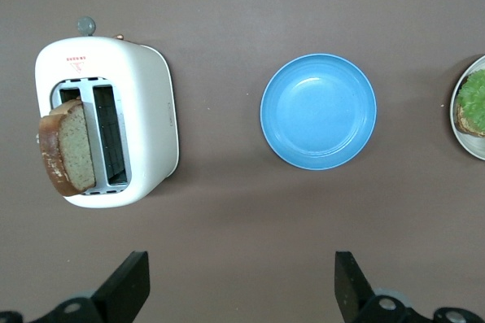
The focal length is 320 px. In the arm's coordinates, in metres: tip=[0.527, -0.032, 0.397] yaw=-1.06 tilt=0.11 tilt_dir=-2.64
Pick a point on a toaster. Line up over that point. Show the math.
Toaster: at (120, 78)
Spot straight below the gripper: (257, 128)
Gap right in the picture: about -0.164 m
Gap up in the picture: about 0.092 m
Picture right, in the arm's axes = (cos(yaw), sin(yaw)) = (cos(-1.06), sin(-1.06)) = (0.489, -0.872)
Picture up, in the arm's axes = (-sin(yaw), cos(yaw)) = (0.872, 0.489)
Move = gap right * picture right + gap up * picture up = -0.164 * (0.489, -0.872) + 0.092 * (0.872, 0.489) = (0.000, 0.188) m
Goal = tip + move = (0.527, -0.032) + (0.000, 0.188) = (0.527, 0.156) m
Distance to move = sqrt(0.000^2 + 0.188^2) = 0.188 m
Lined up before the move (within 0.02 m)? 0.188 >= 0.02, so no
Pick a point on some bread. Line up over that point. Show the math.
Bread: at (63, 137)
Spot straight below the gripper: (257, 128)
Gap right in the picture: about -0.209 m
Gap up in the picture: about 0.030 m (measured in the arm's xy plane; from this camera angle, the point appears below the landing spot)
Picture right, in the arm's axes = (cos(yaw), sin(yaw)) = (cos(-1.06), sin(-1.06)) = (0.489, -0.872)
Picture up, in the arm's axes = (-sin(yaw), cos(yaw)) = (0.872, 0.489)
Move = gap right * picture right + gap up * picture up = -0.209 * (0.489, -0.872) + 0.030 * (0.872, 0.489) = (-0.076, 0.197) m
Goal = tip + move = (0.527, -0.032) + (-0.076, 0.197) = (0.451, 0.165) m
Distance to move = sqrt((-0.076)^2 + 0.197^2) = 0.211 m
Lined up before the move (within 0.02 m)? 0.211 >= 0.02, so no
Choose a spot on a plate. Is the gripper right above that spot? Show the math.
Plate: at (319, 100)
Spot straight below the gripper: (257, 128)
Gap right in the picture: about 0.110 m
Gap up in the picture: about 0.049 m
Picture right, in the arm's axes = (cos(yaw), sin(yaw)) = (cos(-1.06), sin(-1.06)) = (0.489, -0.872)
Picture up, in the arm's axes = (-sin(yaw), cos(yaw)) = (0.872, 0.489)
Move = gap right * picture right + gap up * picture up = 0.110 * (0.489, -0.872) + 0.049 * (0.872, 0.489) = (0.097, -0.072) m
Goal = tip + move = (0.527, -0.032) + (0.097, -0.072) = (0.624, -0.104) m
Distance to move = sqrt(0.097^2 + (-0.072)^2) = 0.121 m
Lined up (within 0.02 m)? 0.121 >= 0.02, so no
